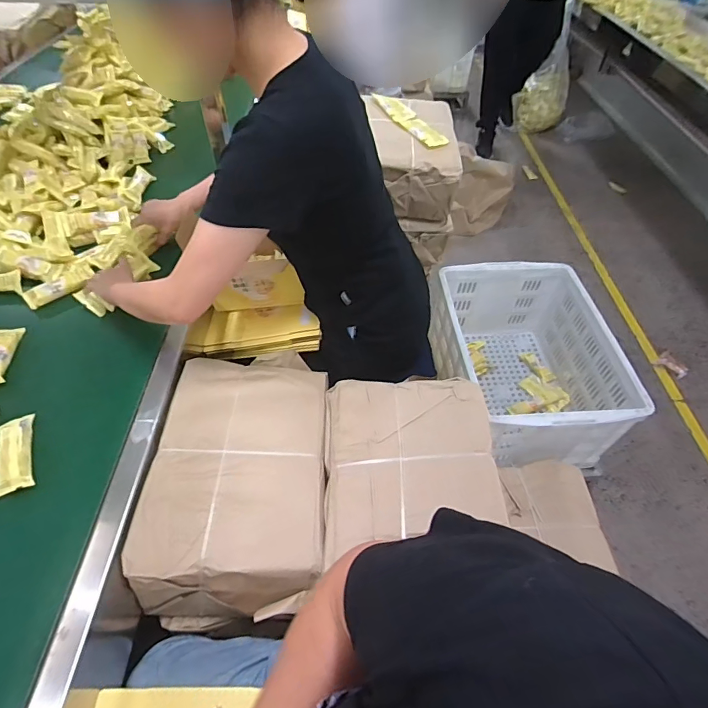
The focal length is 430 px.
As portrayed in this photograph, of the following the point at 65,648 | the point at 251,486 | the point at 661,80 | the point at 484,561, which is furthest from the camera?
the point at 661,80

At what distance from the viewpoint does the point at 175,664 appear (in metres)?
0.595

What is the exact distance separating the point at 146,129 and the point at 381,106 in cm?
69.9

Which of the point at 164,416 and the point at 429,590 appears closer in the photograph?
the point at 429,590

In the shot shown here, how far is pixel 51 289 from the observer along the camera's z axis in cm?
87.6

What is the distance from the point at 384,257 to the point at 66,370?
61.1 centimetres

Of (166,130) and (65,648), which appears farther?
(166,130)

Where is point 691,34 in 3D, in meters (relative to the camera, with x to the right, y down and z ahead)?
(1.474, -1.395, 1.897)

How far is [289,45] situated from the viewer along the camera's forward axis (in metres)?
0.567

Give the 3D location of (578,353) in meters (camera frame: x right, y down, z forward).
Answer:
(0.682, -0.001, 1.320)

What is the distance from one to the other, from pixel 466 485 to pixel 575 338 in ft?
2.776

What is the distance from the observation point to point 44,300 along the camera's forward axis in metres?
0.865

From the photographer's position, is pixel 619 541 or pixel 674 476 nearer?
pixel 619 541

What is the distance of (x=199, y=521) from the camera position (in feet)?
2.054

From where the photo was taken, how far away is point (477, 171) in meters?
2.075

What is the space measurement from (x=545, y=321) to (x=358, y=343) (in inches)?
33.49

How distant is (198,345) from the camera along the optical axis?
0.912 metres

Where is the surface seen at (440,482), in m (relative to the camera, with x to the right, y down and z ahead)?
(0.135, 0.201, 0.679)

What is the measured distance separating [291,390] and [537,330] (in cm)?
102.6

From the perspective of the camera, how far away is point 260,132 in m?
0.543

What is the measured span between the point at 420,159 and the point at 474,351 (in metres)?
0.719

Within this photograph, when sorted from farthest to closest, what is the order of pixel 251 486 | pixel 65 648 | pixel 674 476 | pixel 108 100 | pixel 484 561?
1. pixel 674 476
2. pixel 108 100
3. pixel 251 486
4. pixel 65 648
5. pixel 484 561

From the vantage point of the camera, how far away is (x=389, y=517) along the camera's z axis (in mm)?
640
